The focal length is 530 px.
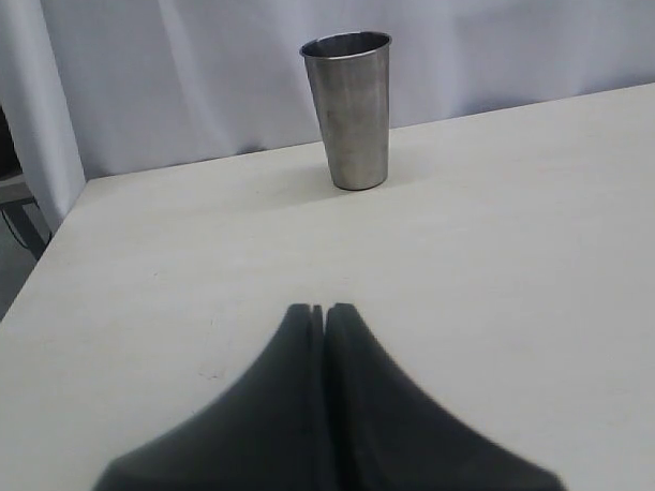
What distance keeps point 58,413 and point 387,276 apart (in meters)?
0.25

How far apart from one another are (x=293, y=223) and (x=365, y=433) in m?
0.45

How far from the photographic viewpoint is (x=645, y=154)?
52.1 centimetres

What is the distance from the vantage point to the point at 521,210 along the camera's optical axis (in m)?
0.47

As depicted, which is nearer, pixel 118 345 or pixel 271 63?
pixel 118 345

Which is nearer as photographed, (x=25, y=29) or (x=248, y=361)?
(x=248, y=361)

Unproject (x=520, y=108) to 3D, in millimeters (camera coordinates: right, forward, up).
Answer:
(241, 655, 171)

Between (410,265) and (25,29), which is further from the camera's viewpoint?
(25,29)

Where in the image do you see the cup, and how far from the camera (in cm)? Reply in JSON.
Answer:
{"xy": [353, 109], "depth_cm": 50.1}

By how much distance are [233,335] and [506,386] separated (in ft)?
0.64

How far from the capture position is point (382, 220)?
1.625 ft

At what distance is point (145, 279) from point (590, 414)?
0.36 metres

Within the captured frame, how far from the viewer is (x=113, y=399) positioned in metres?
0.36

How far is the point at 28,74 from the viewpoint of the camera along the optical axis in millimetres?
557

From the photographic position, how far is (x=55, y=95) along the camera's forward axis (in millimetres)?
596

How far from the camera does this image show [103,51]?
1.947 ft

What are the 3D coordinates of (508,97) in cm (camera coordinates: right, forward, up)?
(23.6, 68.3, 19.4)

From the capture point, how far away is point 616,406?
0.30m
